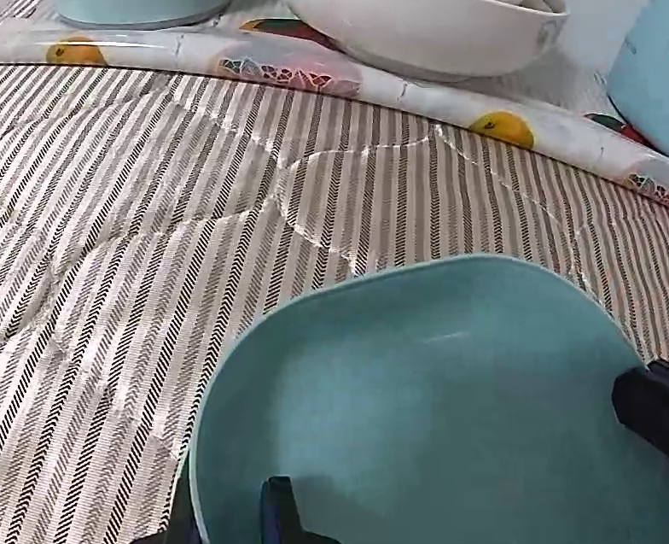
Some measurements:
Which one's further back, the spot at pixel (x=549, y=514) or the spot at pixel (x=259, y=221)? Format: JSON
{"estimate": "spot at pixel (x=259, y=221)"}
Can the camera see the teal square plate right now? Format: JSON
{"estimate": true}
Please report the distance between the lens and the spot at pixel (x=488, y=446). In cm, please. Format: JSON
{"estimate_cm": 15.3}
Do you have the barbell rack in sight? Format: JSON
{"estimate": false}
